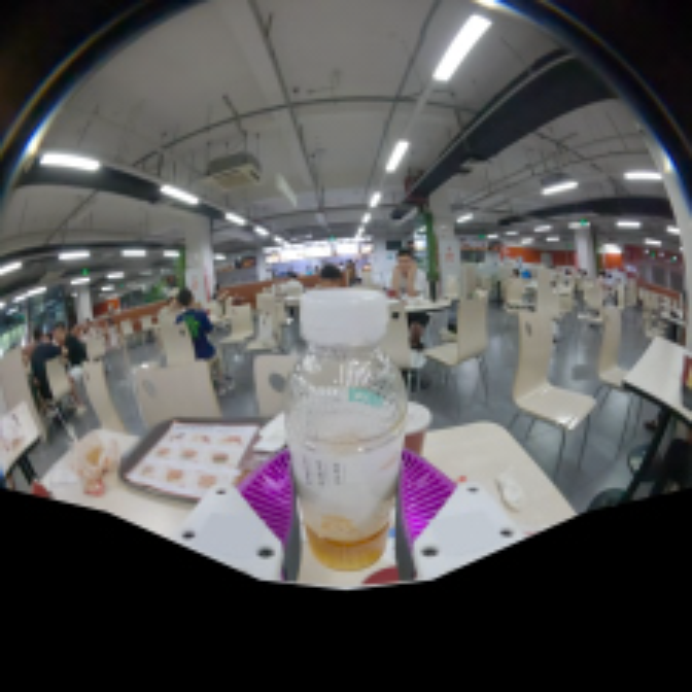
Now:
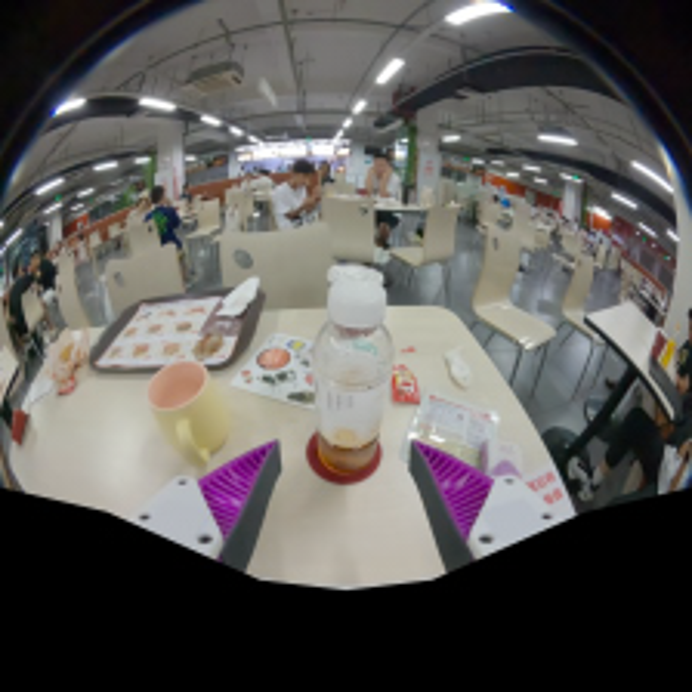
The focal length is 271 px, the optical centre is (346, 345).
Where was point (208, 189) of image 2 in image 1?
[239, 292]
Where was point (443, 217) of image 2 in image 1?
[472, 309]
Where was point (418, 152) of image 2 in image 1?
[437, 240]
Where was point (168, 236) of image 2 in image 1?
[200, 341]
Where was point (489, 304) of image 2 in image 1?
[529, 392]
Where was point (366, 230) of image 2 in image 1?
[399, 334]
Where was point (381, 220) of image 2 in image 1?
[412, 320]
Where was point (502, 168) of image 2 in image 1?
[516, 237]
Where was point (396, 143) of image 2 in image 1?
[415, 234]
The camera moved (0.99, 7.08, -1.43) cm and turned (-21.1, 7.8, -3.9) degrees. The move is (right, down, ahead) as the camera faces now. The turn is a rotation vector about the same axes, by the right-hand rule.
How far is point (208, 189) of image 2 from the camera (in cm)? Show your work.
Match in image 1: (239, 292)
Lens distortion: too large to triangulate
Estimated depth: about 512.3 cm
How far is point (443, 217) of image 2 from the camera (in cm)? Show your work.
Match in image 1: (472, 309)
Lens distortion: too large to triangulate
Estimated depth: about 166.9 cm
